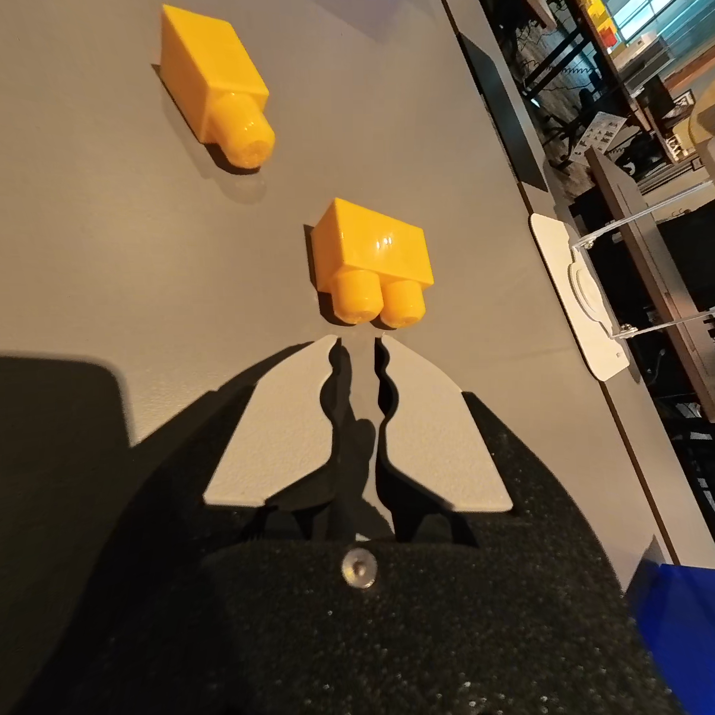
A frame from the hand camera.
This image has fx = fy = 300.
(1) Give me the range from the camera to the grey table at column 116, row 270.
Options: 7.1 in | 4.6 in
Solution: 4.6 in
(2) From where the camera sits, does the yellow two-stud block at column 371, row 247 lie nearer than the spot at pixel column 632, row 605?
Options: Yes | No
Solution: Yes
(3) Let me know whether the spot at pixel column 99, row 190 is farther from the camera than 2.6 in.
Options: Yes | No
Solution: Yes
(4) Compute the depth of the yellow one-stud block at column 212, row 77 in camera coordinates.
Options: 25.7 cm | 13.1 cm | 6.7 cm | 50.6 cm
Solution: 13.1 cm
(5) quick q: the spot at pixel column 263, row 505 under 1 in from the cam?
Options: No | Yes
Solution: No
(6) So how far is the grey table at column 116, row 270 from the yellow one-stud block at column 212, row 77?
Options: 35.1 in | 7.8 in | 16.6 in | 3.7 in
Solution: 3.7 in
